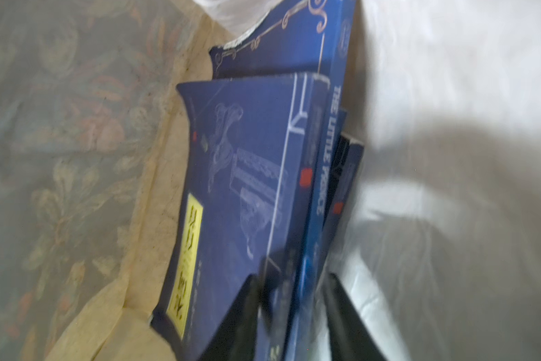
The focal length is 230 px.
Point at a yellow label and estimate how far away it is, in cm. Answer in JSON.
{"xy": [181, 294], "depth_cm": 16.7}
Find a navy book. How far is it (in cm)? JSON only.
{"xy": [254, 118], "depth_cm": 11.2}
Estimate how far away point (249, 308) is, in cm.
7.4
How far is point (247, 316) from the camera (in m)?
0.071
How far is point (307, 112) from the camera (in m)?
0.085
